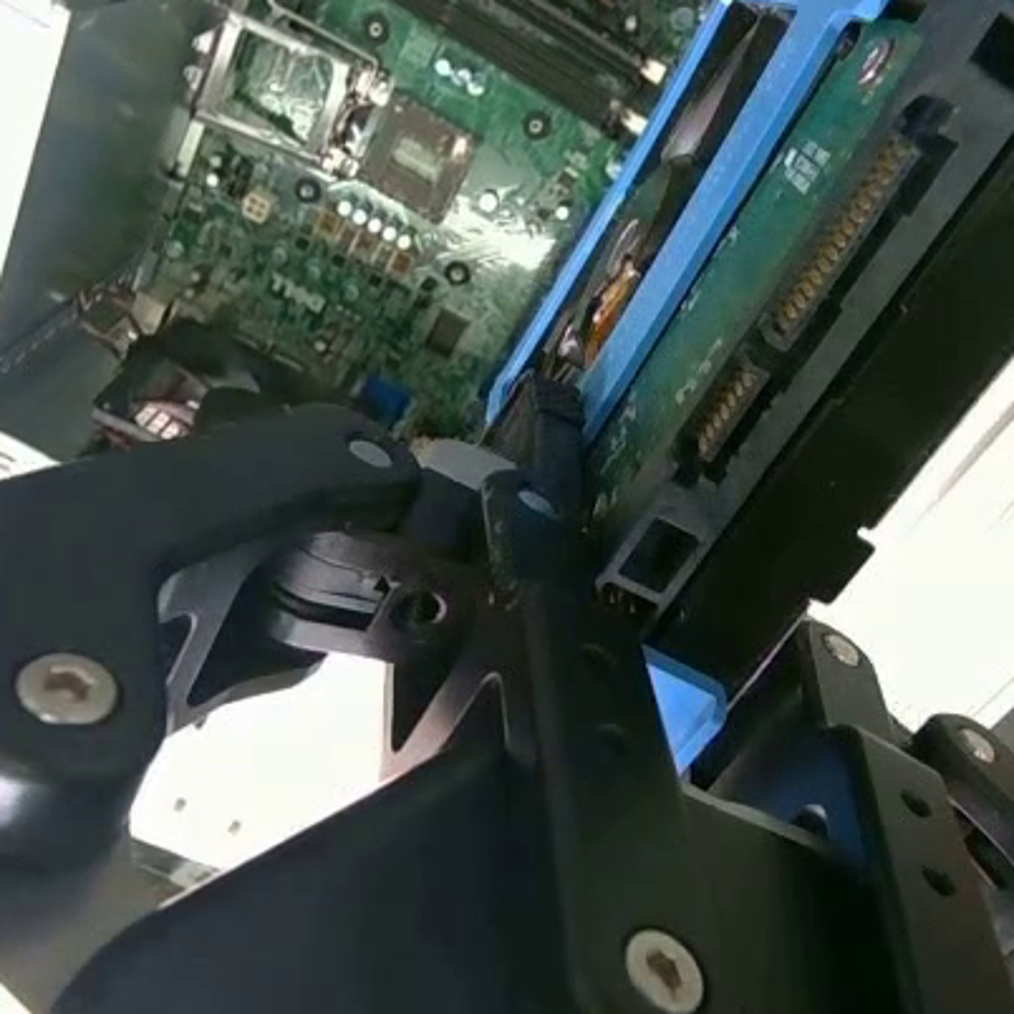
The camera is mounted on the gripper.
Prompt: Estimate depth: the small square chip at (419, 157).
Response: Around 432 millimeters.

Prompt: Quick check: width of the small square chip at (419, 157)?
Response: Around 41 millimeters.

